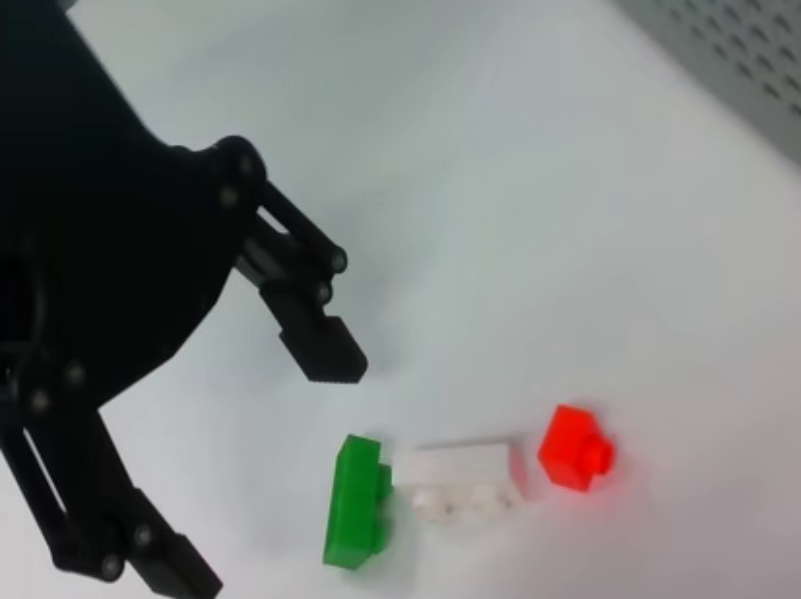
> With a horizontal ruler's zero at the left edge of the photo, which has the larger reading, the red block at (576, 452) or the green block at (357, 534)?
the red block
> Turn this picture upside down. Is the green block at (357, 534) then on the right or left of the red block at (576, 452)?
right
